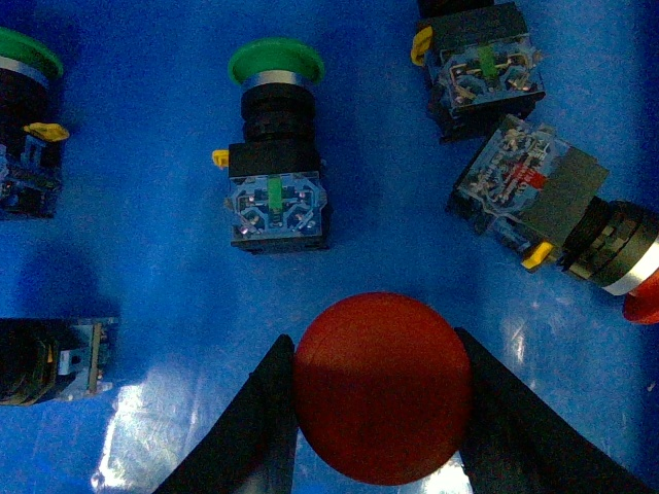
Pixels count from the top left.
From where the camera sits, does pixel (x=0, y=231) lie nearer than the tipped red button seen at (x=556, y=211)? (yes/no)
No.
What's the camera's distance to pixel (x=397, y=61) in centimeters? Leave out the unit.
18.0
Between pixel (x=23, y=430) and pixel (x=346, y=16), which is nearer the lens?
pixel (x=23, y=430)
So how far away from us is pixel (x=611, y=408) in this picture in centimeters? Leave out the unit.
14.2
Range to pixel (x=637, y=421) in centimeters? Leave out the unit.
14.0
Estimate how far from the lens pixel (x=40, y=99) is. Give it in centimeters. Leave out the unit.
17.7
